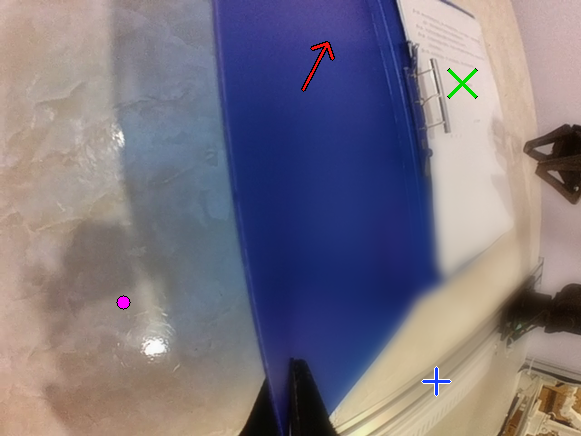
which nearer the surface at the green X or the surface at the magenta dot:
the surface at the magenta dot
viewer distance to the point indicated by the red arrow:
193 mm
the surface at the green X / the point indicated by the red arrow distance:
211 mm
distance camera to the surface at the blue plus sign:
309 mm
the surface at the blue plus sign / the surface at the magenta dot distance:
353 mm
